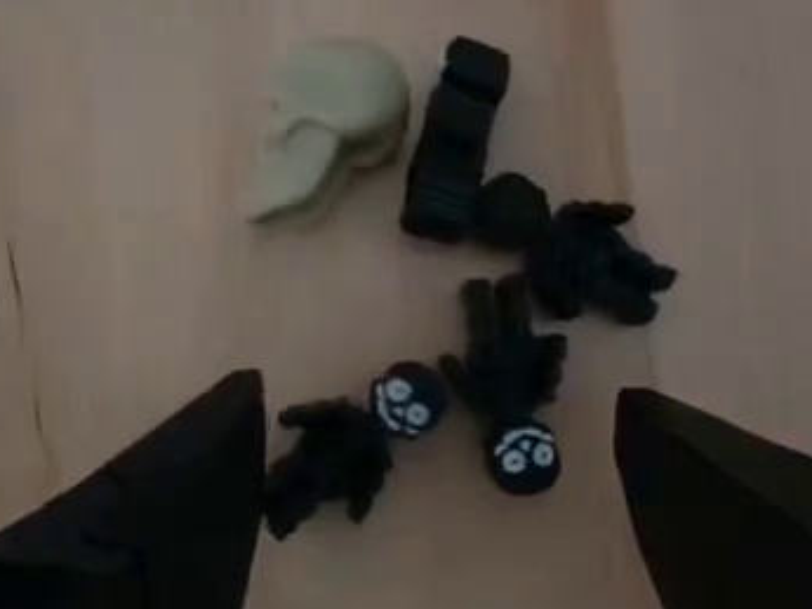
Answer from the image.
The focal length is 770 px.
How wide do my fingers need to spread to hold the pale skull?
Answer:
0.021 meters
